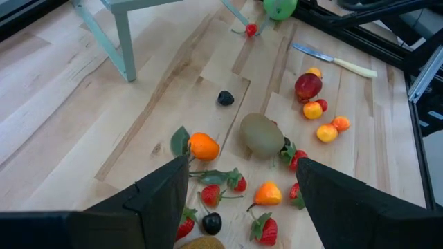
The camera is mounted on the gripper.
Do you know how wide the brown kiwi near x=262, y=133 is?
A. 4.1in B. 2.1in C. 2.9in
C
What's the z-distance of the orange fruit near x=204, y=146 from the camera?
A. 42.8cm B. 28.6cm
B
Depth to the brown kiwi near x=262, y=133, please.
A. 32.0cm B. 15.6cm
A
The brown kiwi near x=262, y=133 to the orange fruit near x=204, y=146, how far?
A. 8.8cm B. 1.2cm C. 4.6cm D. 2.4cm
A
